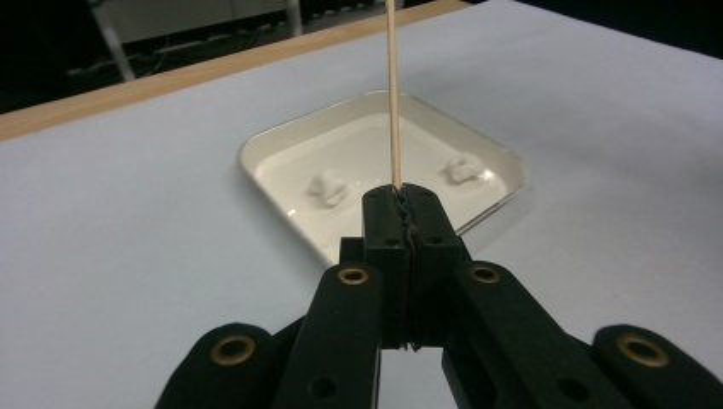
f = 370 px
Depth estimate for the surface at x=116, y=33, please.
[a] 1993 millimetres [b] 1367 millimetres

b

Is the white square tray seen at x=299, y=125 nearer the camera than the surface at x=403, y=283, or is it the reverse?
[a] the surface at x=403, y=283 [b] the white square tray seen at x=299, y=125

a

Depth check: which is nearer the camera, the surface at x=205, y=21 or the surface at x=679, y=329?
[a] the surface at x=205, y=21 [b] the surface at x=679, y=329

b

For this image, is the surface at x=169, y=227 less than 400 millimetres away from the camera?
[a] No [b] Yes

b

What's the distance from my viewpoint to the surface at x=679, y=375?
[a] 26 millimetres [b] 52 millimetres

b

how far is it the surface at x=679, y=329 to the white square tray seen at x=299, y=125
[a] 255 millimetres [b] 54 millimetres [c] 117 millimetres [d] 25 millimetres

a

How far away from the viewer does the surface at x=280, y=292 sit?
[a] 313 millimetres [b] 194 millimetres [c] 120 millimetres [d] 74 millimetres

b

